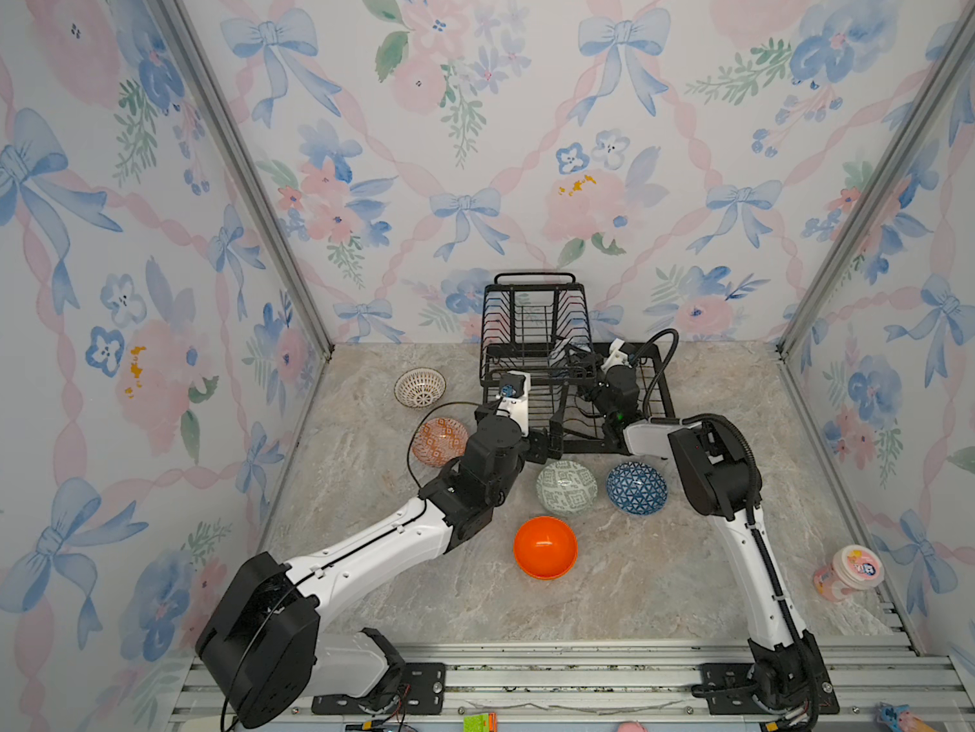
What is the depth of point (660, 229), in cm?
101.2
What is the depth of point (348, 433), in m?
1.06
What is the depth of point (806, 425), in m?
1.09
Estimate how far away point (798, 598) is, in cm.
84.7
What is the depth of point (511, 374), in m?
0.69
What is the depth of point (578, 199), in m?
0.96
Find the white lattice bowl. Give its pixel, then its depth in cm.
(421, 387), 111.6 cm
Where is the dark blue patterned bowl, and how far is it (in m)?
(638, 489), 0.963 m
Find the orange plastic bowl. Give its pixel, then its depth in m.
(545, 547), 0.873 m
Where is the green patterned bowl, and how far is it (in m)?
(567, 488), 0.961 m
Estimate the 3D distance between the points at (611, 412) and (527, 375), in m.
0.31
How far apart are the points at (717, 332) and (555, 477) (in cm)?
60.2
